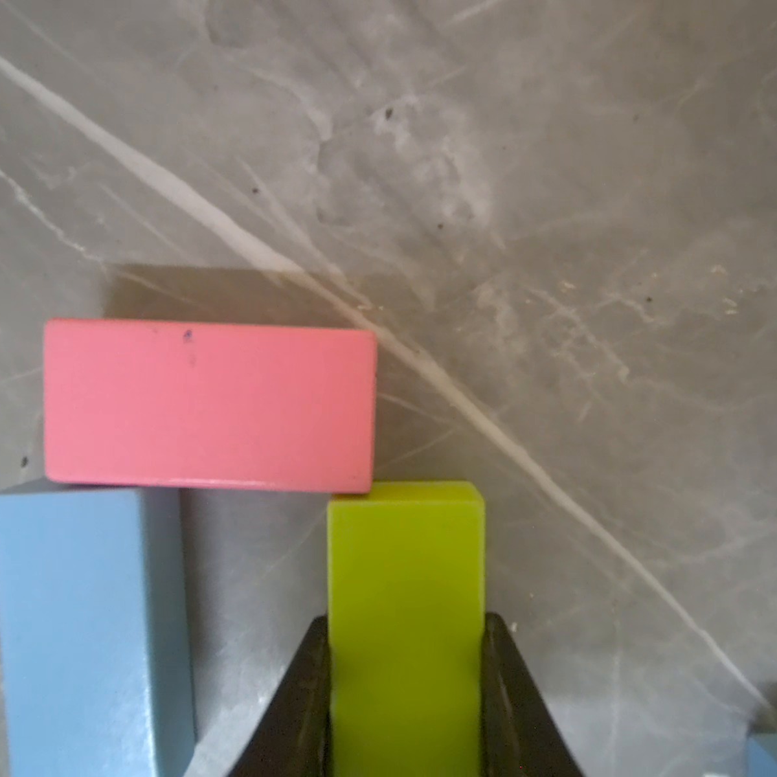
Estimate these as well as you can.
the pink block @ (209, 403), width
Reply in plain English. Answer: The pink block @ (209, 403) is approximately 2.8 centimeters in width.
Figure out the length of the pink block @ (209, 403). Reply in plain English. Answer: Measured along its longest side, the pink block @ (209, 403) is about 6.0 centimeters.
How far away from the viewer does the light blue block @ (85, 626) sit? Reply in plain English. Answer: The depth of the light blue block @ (85, 626) is 8.3 centimeters.
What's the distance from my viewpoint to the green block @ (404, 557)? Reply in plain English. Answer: The camera is separated from the green block @ (404, 557) by 7.9 centimeters.
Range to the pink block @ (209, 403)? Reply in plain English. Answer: The pink block @ (209, 403) lies at roughly 8.0 centimeters from the camera.
